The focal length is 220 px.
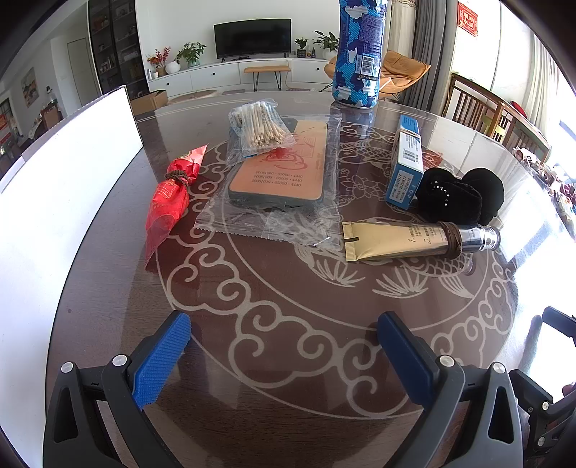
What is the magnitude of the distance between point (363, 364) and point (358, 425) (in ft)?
0.113

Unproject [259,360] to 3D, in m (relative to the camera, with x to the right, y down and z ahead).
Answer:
(-0.012, 0.056, 0.103)

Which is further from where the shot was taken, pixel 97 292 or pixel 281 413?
pixel 97 292

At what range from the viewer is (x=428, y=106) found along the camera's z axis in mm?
1629

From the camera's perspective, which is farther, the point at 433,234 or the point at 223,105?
the point at 223,105

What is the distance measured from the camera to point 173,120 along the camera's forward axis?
312mm

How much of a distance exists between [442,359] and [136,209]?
0.791 feet

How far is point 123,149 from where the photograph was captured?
0.682ft

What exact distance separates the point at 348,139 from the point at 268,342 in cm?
24.5

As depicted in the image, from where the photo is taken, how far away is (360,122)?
28.4cm

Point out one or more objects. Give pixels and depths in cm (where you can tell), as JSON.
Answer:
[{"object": "blue box", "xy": [407, 162], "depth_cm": 14.1}, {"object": "blue camo bottle", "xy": [356, 54]}, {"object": "red foil packet", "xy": [169, 202], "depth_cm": 13.9}, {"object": "gold tube", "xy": [407, 239], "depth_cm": 13.3}, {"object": "glass table", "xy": [108, 288]}, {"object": "white bin wall", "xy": [54, 187]}]

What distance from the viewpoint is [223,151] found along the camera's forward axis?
8.79 inches

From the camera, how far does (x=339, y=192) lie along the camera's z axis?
7.03 inches

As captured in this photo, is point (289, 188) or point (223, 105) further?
point (223, 105)

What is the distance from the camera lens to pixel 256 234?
15.1cm

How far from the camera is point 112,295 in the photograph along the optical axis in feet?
0.399

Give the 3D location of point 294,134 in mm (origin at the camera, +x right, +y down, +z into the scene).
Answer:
(13, -125, 217)

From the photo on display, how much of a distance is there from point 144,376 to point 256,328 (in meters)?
0.065
